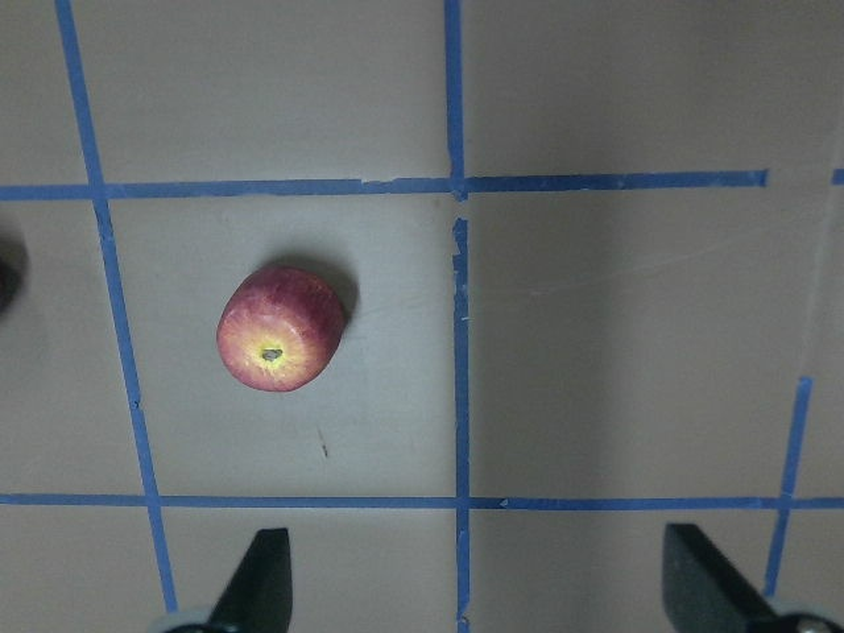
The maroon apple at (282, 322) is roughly 6.9 cm across.
